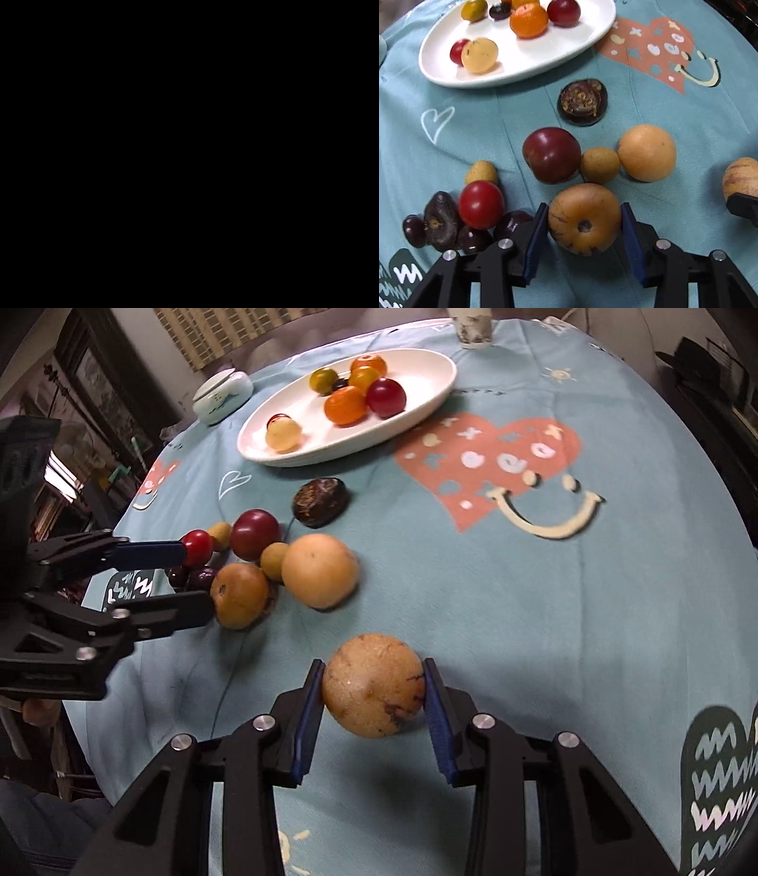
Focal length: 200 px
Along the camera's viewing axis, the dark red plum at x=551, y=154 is 12.1 cm out.
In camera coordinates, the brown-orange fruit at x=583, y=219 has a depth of 10.3 cm.
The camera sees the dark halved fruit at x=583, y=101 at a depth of 14.5 cm.
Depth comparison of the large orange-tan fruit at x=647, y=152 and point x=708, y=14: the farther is point x=708, y=14.
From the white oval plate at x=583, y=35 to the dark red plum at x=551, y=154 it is 15.1 cm.
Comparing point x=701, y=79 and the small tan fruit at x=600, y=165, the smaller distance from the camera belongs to the small tan fruit at x=600, y=165.
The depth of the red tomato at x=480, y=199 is 10.6 cm.
